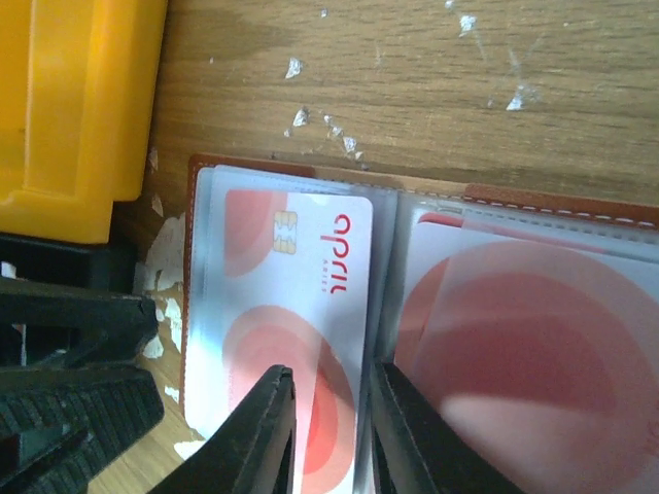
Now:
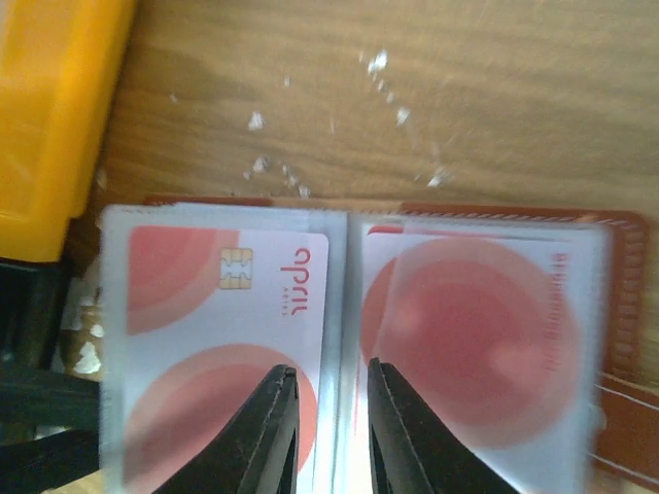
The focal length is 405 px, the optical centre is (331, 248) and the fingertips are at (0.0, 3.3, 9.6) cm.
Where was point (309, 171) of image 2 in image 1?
[354, 117]
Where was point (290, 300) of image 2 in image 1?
[330, 275]
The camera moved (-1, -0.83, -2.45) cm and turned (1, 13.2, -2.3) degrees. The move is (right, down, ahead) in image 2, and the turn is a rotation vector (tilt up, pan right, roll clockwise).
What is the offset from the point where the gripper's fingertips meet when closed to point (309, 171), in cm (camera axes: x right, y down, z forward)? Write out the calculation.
Match in image 1: (354, 117)
Lens distortion: small
Without the rotation = (354, 117) rotated by (-1, -13.2, 2.3) degrees = (265, 122)
Shift in y = 122 - 171 = -49 px
Pixels from centre = 122 - 248 = -126 px
Depth = (focal length × move down - pixels from centre × move ahead) / shift = (405 × (-0.83) - (-126) × (-2.45)) / (-49) = (-336.15 - 308.7) / (-49) = -644.85 / (-49) = 13.2 cm
Right of the camera = (x - centre x) × depth / focal length = (309 - 331) × 13.2 / 405 = -0.7 cm
Down from the camera = (y - centre y) × depth / focal length = (171 - 248) × 13.2 / 405 = -2.5 cm
From the fingertips = (right, down, depth) - fingertips = (-0.7, -2.5, 13.2) - (0.0, 3.3, 9.6) = (-0.7, -5.8, 3.6) cm
Between the fingers? no
